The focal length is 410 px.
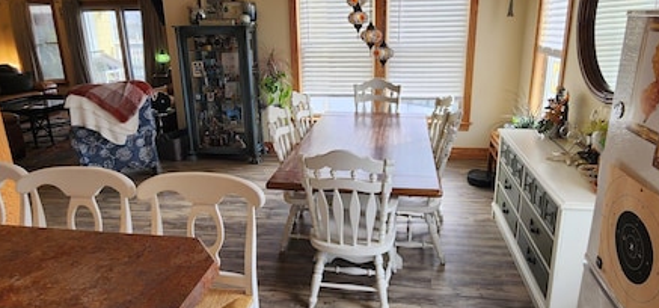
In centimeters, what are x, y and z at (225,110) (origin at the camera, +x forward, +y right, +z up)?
(458, -116, 49)

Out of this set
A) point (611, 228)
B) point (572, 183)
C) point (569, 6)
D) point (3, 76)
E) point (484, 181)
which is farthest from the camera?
point (3, 76)

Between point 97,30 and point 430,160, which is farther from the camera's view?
point 97,30

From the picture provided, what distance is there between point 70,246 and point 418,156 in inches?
69.8

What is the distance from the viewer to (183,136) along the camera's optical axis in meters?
4.62

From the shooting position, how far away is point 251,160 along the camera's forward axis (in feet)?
14.7

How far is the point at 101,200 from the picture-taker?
368 centimetres

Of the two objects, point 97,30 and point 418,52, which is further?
point 97,30

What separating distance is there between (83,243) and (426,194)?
4.59ft

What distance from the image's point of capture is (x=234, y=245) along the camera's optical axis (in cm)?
284

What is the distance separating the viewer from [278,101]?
14.5 ft

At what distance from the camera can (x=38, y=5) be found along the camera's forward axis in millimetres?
7155

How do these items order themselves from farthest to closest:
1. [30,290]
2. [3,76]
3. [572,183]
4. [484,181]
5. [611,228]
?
1. [3,76]
2. [484,181]
3. [572,183]
4. [611,228]
5. [30,290]

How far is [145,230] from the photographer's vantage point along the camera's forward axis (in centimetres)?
310

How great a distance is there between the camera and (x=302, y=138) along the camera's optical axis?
112 inches

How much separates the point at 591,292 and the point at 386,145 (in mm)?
1404

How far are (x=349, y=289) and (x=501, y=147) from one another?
1551mm

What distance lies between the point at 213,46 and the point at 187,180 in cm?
325

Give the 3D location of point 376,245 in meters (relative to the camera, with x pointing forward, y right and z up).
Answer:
(2.03, 0.23, -0.44)

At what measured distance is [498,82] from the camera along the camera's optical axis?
4072 mm

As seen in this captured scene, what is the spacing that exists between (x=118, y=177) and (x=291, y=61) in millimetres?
3154

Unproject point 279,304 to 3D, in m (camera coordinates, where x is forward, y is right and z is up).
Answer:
(2.28, -0.27, -0.81)

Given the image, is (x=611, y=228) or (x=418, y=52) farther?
(x=418, y=52)
